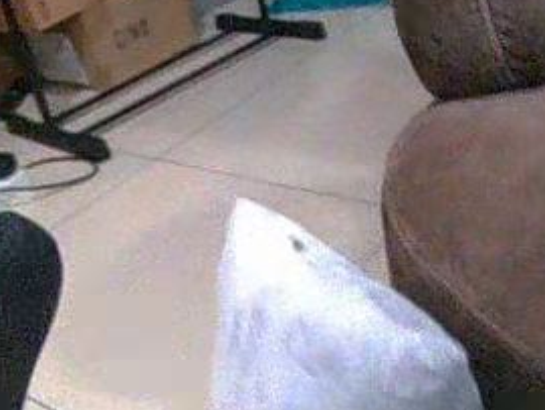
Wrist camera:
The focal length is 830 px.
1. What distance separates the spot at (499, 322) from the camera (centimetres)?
47.4 cm
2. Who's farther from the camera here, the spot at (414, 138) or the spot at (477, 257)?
The spot at (414, 138)
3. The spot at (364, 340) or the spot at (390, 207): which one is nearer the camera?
The spot at (364, 340)
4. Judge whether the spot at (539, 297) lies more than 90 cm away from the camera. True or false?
False
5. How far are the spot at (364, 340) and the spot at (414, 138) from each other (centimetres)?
25.3 cm
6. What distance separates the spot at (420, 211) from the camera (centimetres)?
57.0 cm
